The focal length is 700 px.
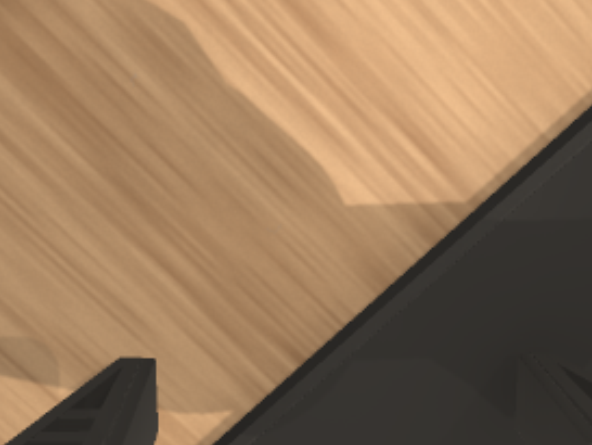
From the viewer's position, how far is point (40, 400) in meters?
0.14

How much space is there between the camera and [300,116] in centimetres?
12.3

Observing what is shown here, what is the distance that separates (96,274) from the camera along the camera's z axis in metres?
0.13

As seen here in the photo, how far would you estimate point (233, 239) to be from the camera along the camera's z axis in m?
0.13

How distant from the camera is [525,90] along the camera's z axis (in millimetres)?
124

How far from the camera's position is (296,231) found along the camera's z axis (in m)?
0.13

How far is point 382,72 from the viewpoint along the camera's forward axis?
12.2cm
